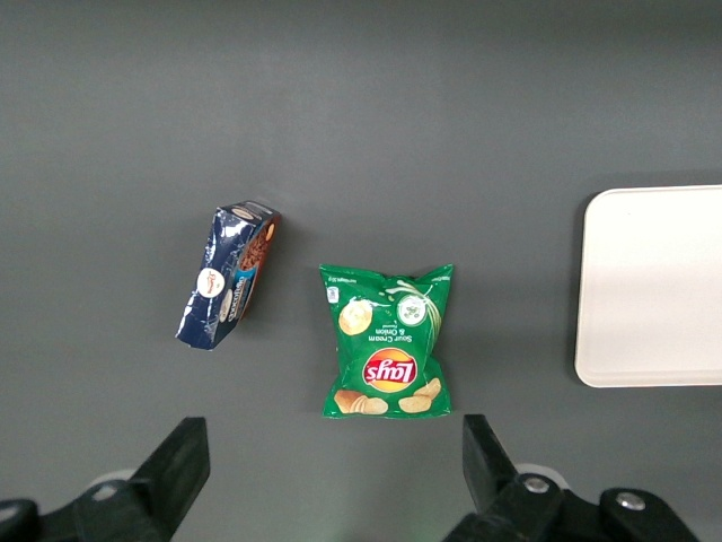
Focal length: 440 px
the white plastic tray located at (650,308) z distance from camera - 56.6 centimeters
